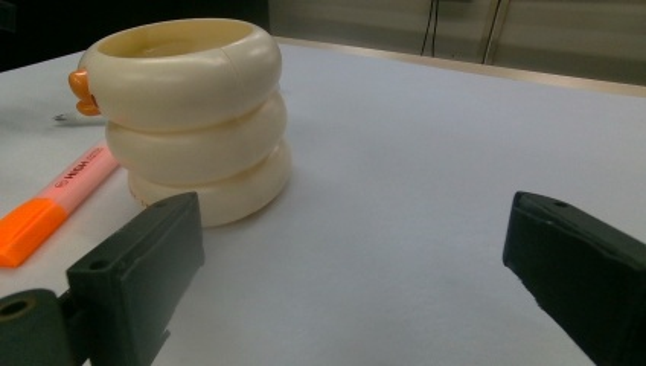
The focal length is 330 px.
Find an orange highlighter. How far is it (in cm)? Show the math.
Pixel: (34, 220)
Opposite edges: (41, 192), (66, 217)
Span in the image = √((66 - 41)² + (217 - 192)²) = 35 px
Physical span ≈ 2.2 cm
Depth = focal length · physical span / span in the image = 330 · 2.2 / 35 = 20.7 cm
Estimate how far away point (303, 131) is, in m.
0.285
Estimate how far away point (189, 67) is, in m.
0.141
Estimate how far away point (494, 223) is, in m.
0.193
